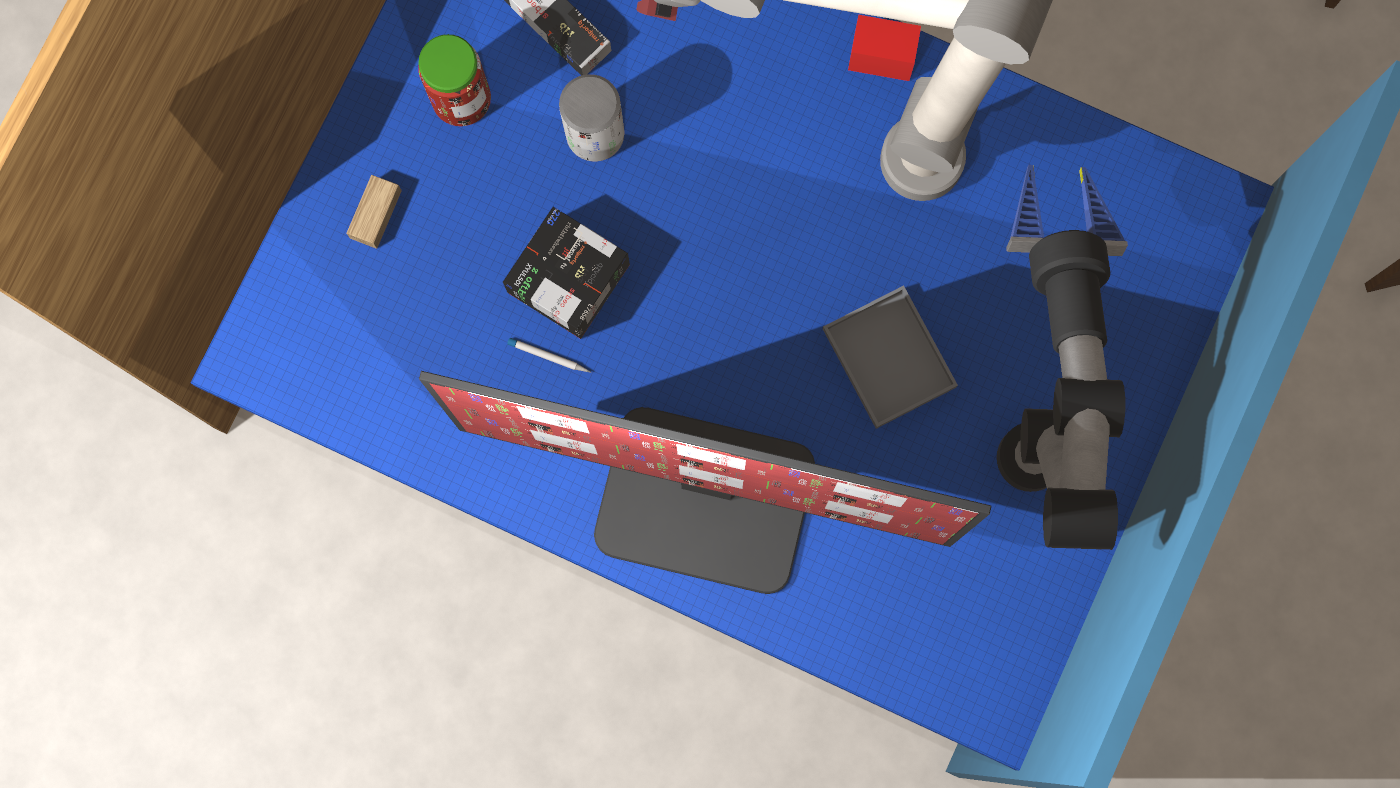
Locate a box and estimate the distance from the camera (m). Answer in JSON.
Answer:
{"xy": [566, 272], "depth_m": 2.369}

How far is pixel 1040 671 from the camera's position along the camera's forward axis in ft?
7.73

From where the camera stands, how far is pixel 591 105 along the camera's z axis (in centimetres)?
233.4

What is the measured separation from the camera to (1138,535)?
2263mm

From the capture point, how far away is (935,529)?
2113 mm

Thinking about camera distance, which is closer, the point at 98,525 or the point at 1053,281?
the point at 1053,281

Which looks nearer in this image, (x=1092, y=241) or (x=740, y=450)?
(x=740, y=450)

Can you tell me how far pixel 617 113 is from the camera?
7.664ft

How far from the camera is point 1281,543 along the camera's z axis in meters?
3.09

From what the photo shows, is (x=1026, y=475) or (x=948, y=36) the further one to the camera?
(x=948, y=36)

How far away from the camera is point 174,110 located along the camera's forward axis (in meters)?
2.36

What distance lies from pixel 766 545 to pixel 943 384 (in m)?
0.27

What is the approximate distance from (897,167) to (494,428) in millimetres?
570

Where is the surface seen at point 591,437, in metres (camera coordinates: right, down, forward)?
(-0.102, 0.041, 2.048)

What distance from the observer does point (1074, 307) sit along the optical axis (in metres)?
2.16

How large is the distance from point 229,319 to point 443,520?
0.74 meters

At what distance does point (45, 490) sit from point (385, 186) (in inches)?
38.41

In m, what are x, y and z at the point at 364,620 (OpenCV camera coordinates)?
(-0.475, 0.321, 3.074)
